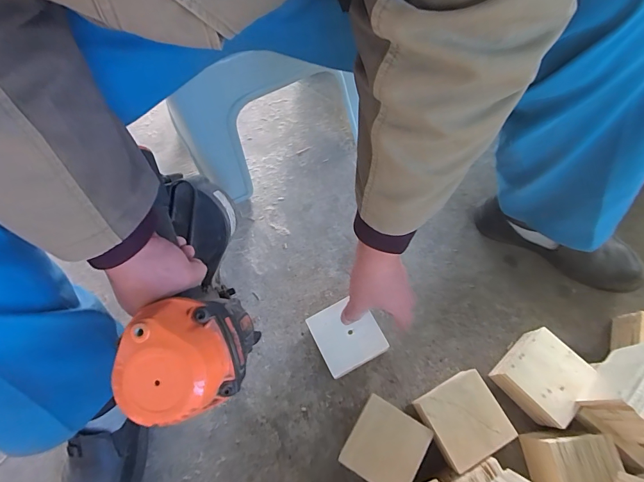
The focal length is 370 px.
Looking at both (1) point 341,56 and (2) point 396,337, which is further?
(2) point 396,337

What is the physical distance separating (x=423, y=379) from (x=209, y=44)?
0.543 meters

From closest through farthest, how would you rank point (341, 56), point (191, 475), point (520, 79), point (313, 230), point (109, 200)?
1. point (520, 79)
2. point (109, 200)
3. point (341, 56)
4. point (191, 475)
5. point (313, 230)

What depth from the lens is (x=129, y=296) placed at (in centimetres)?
38.2

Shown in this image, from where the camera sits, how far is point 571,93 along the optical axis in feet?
0.930

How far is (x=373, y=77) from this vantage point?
10.28 inches

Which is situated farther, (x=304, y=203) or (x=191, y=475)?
(x=304, y=203)

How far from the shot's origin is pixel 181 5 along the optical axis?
0.718 feet

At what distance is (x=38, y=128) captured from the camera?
271mm

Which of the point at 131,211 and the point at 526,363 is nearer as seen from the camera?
the point at 131,211

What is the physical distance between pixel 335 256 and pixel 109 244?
0.396 m

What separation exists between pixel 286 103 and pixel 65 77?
22.39 inches

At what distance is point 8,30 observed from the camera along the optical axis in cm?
24.4

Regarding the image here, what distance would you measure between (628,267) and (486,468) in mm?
406

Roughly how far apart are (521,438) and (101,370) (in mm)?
581

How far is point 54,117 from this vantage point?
27.6 cm

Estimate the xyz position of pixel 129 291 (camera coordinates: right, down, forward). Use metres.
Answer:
(-0.191, 0.050, 0.378)

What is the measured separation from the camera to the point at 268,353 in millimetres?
620

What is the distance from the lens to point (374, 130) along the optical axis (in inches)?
11.92

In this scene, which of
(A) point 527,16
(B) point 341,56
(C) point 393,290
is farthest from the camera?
(C) point 393,290

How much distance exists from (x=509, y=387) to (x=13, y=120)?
639 mm

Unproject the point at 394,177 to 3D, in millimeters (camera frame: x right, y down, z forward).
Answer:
(66, -58, 326)

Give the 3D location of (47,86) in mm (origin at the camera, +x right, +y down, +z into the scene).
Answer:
(-193, -109, 267)
